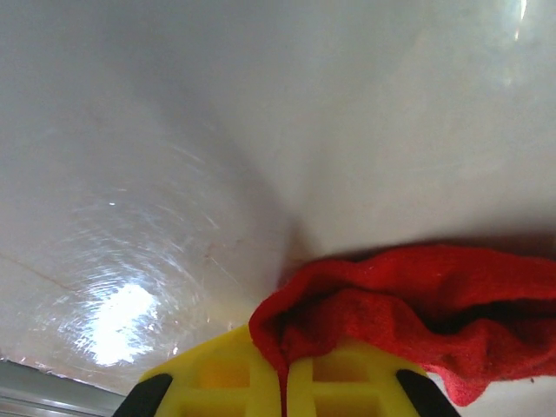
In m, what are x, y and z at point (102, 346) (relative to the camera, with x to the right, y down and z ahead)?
(-0.054, 0.043, 0.105)

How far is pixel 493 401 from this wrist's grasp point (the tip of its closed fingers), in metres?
0.201

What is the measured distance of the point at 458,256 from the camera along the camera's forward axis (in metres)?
0.068

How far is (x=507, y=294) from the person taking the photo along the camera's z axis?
0.070 meters

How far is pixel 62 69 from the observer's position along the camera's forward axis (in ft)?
0.121

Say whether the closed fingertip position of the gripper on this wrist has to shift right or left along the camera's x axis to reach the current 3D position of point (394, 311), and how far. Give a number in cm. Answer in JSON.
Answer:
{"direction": "right", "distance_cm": 2.3}

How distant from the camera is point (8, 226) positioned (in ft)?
0.189

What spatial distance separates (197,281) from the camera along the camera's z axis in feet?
0.246

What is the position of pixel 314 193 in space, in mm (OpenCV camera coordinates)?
(6, -2, 55)

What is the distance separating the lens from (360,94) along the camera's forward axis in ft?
0.135

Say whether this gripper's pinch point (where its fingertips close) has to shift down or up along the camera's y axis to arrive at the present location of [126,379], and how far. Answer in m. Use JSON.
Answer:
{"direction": "down", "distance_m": 0.034}

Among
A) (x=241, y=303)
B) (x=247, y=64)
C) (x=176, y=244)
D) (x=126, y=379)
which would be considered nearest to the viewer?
(x=247, y=64)

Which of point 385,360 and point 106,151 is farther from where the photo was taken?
point 385,360

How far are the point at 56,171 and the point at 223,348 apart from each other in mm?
48

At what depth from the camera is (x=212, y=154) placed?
0.156 feet

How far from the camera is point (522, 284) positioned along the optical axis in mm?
69

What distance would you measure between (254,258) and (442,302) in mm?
43

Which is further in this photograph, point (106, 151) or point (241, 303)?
point (241, 303)

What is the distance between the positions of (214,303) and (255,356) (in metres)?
0.020

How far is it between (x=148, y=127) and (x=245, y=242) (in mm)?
29

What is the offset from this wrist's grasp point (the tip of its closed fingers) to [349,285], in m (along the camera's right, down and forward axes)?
(0.014, -0.018, -0.020)

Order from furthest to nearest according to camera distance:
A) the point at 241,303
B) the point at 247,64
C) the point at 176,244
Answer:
the point at 241,303 → the point at 176,244 → the point at 247,64

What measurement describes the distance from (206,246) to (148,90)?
0.108 feet

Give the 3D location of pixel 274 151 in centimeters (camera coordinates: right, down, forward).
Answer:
(0.0, -0.8, 4.8)

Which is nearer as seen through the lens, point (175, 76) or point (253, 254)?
point (175, 76)

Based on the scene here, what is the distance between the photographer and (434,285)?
0.072 m
